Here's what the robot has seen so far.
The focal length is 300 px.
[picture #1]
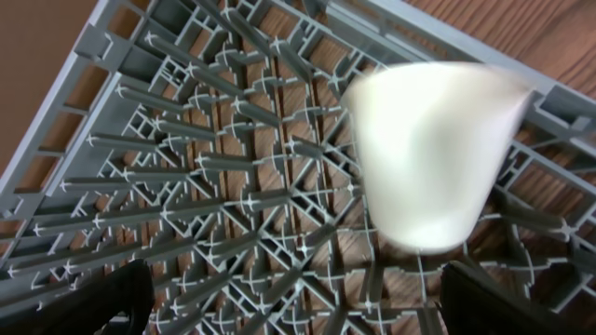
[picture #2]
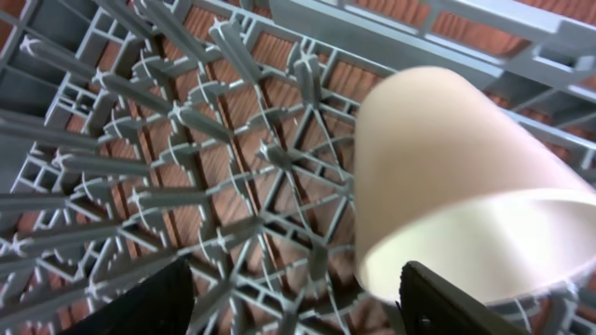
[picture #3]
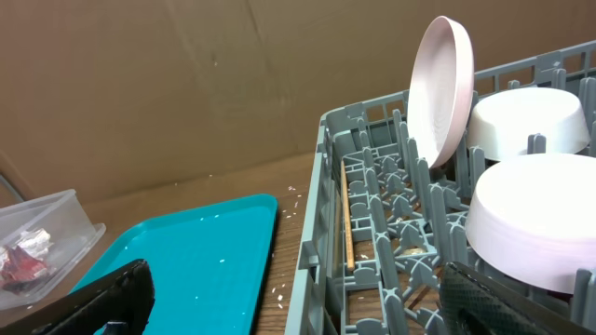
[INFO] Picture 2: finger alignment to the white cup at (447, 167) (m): right 0.045, then up 0.033
